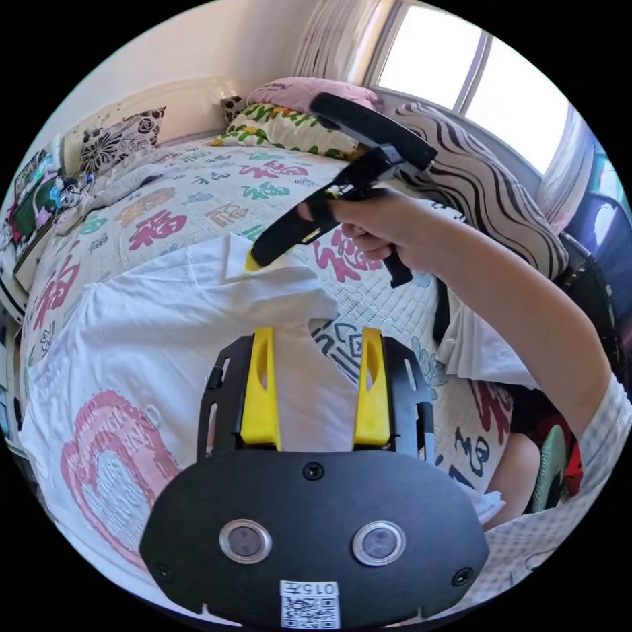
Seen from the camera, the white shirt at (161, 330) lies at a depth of 167 mm.
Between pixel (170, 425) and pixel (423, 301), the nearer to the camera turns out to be pixel (170, 425).
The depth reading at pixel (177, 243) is 242 mm.
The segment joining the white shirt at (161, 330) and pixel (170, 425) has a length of 102 mm.
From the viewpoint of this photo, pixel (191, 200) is 320 mm away.
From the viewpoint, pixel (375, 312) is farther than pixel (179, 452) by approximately 121 mm.
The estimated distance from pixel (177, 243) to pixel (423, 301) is 398 mm.
